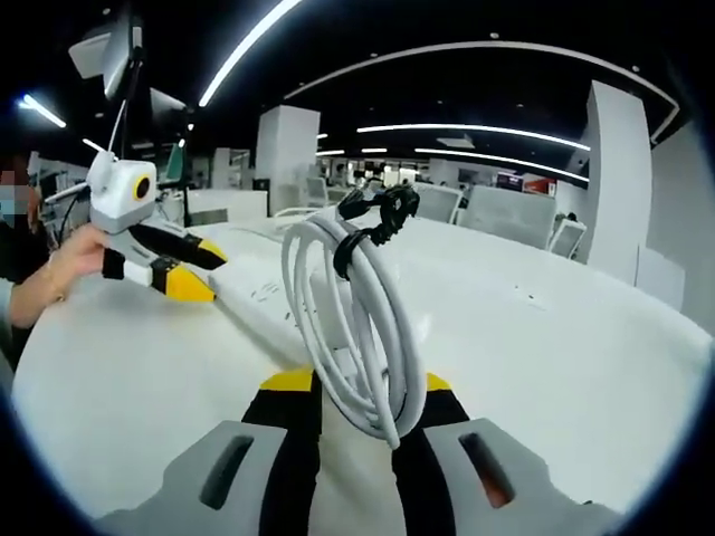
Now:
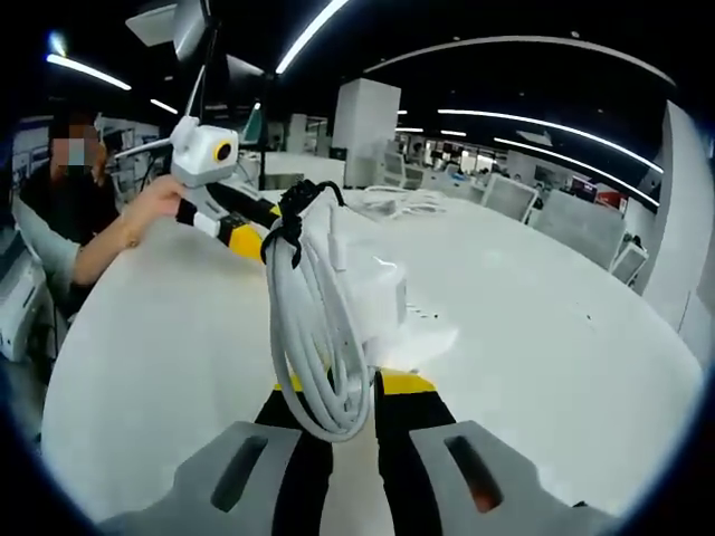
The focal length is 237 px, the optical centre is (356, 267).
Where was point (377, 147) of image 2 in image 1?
[299, 174]
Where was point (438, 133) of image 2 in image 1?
[359, 152]
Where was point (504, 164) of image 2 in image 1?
[427, 173]
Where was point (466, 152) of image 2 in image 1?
[388, 167]
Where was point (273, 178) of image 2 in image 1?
[198, 215]
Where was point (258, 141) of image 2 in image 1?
[180, 178]
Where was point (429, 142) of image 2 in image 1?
[351, 162]
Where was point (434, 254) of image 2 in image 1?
hidden
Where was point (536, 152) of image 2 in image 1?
[458, 156]
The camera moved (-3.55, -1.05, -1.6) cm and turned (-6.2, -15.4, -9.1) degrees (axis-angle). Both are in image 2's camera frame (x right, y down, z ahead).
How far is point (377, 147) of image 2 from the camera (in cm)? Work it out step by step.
Match in image 1: (299, 174)
Lens distortion: too large to triangulate
Estimated depth ≈ 432.6 cm
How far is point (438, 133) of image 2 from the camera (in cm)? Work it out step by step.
Match in image 1: (359, 152)
Lens distortion: too large to triangulate
Estimated depth ≈ 449.7 cm
